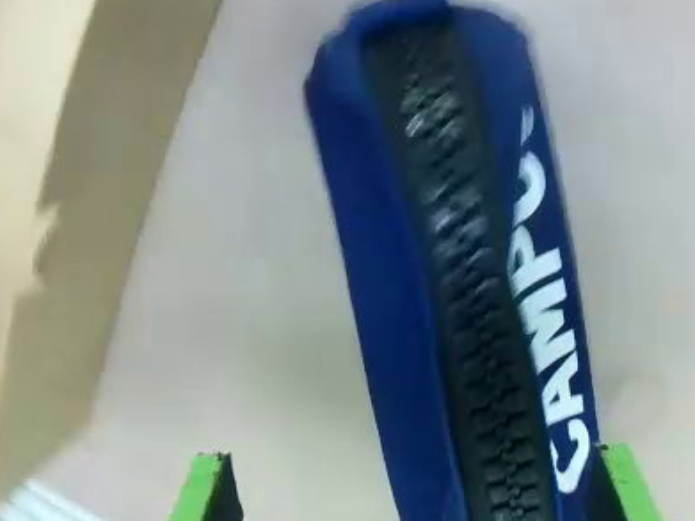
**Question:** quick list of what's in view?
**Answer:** blue zippered case, tan cardboard-like edge, green-tipped gripper fingers

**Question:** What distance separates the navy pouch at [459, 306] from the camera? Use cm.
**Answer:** 16.3

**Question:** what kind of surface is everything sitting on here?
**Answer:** A plain, pale off-white surface.

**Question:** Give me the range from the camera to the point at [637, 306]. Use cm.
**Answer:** 23.7

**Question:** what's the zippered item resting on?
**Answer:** the pale flat surface

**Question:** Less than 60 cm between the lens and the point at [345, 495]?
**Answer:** Yep

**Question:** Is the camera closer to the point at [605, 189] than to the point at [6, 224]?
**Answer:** Yep

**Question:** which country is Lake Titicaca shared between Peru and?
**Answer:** Bolivia

